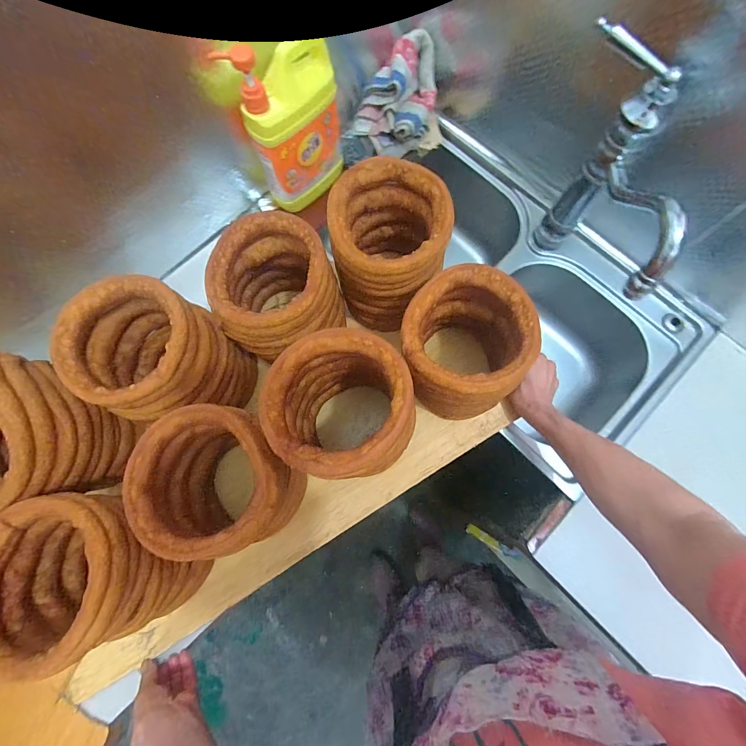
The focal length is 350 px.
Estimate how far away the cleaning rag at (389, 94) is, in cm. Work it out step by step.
Opposite edges: (402, 34), (402, 158)
Physical span ~ 23.4 cm
Span in pixels = 158 - 34 = 124 px
Distance = focal length * physical span / span in pixels = 350 * 23.4 / 124 = 66.0 cm
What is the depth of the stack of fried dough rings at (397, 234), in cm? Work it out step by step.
Opposite edges: (390, 157), (390, 331)
Physical span ~ 25.6 cm
Span in pixels = 331 - 157 = 174 px
Distance = focal length * physical span / span in pixels = 350 * 25.6 / 174 = 51.5 cm
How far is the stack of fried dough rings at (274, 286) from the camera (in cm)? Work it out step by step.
Opposite edges: (240, 218), (300, 338)
Physical span ~ 19.4 cm
Span in pixels = sqrt((300 - 240)**2 + (338 - 218)**2) = 134 px
Distance = focal length * physical span / span in pixels = 350 * 19.4 / 134 = 50.7 cm
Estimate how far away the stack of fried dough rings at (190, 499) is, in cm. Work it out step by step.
Opposite edges: (121, 484), (306, 484)
Physical span ~ 23.2 cm
Span in pixels = 306 - 121 = 185 px
Distance = focal length * physical span / span in pixels = 350 * 23.2 / 185 = 43.9 cm
